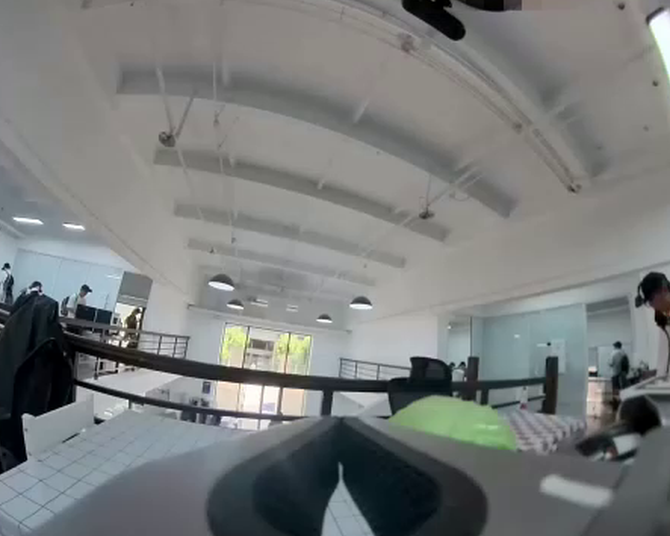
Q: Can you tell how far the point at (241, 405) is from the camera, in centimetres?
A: Approximately 492.2 centimetres.
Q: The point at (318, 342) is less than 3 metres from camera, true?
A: no
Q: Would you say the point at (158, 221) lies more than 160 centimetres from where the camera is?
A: yes
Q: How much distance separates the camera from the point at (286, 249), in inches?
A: Estimated at 198.2 inches.
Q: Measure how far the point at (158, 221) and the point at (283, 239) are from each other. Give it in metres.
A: Close to 2.487 metres.
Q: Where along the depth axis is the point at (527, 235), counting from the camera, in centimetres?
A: The camera is 299.0 centimetres from the point at (527, 235).
